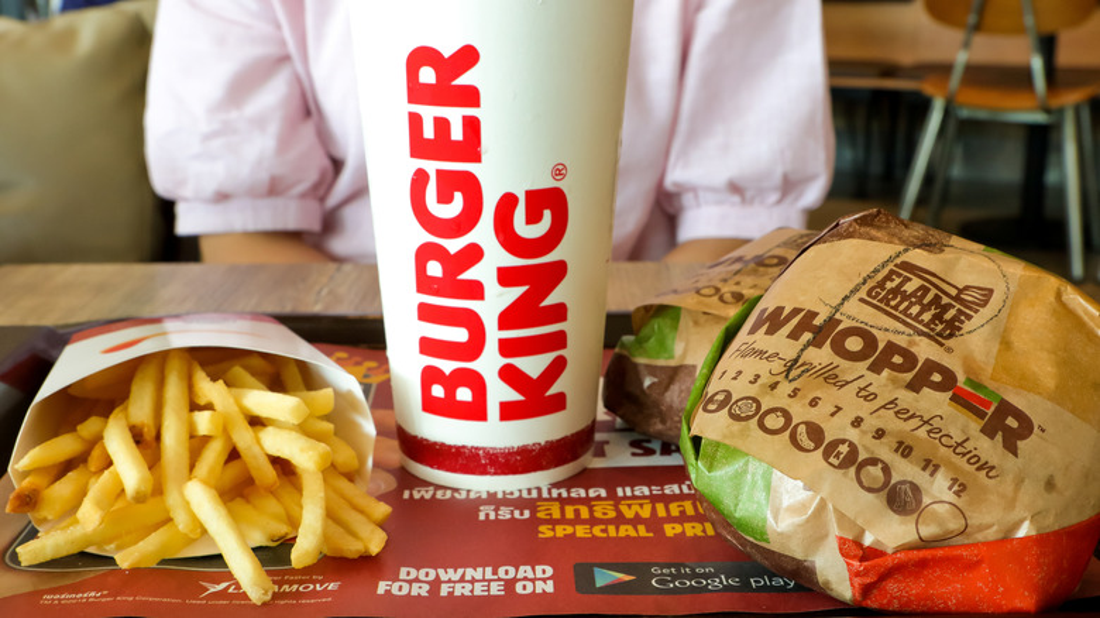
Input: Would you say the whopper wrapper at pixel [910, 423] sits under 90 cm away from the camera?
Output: Yep.
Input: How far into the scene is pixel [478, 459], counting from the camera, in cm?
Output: 50.0 cm.
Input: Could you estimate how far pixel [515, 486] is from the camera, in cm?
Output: 50.3 cm.
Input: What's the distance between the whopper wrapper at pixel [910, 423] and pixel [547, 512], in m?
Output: 0.127 m.
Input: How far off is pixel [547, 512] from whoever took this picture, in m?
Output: 0.485 m.
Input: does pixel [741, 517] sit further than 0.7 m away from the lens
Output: Nope.
